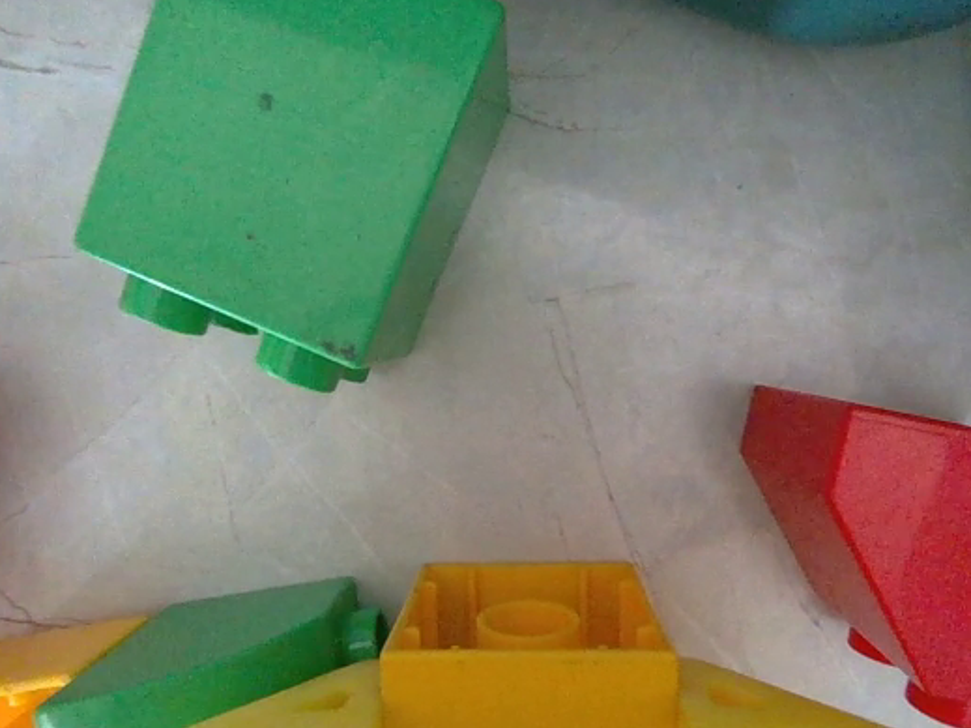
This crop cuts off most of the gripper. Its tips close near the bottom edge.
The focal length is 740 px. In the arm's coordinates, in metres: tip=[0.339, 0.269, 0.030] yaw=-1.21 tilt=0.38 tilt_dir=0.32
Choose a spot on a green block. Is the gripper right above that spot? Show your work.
Green block: at (208, 655)
Going straight down, the gripper lands at: (528, 700)
Error right in the picture ~ -0.038 m
Error up in the picture ~ 0.008 m
Picture right, in the arm's axes = (cos(yaw), sin(yaw)) = (cos(-1.21), sin(-1.21)) = (0.353, -0.936)
Picture up, in the arm's axes = (-sin(yaw), cos(yaw)) = (0.936, 0.353)
Move = error right * picture right + error up * picture up = -0.038 * (0.353, -0.936) + 0.008 * (0.936, 0.353) = (-0.006, 0.038) m
Goal = tip + move = (0.339, 0.269) + (-0.006, 0.038) = (0.333, 0.307) m
Distance to move = sqrt((-0.006)**2 + 0.038**2) = 0.038 m
Lined up (within 0.02 m)? 0.038 >= 0.02, so no
